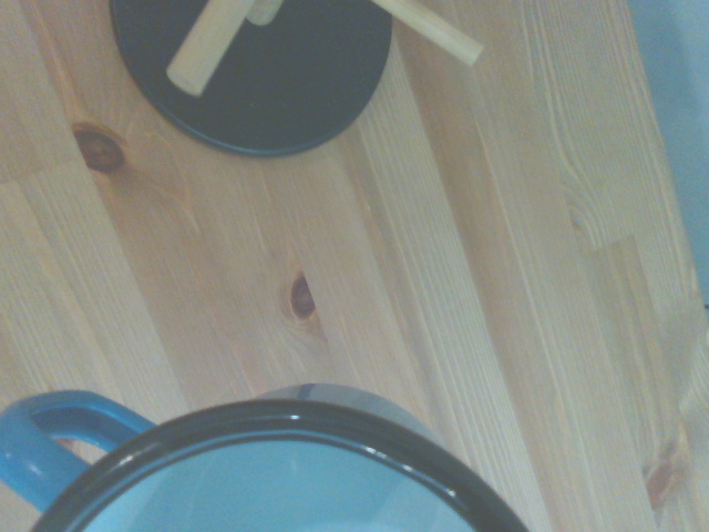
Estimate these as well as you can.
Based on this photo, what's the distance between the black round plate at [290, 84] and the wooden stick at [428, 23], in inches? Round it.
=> I get 5 inches.
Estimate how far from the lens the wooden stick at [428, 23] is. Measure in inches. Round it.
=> About 11 inches.
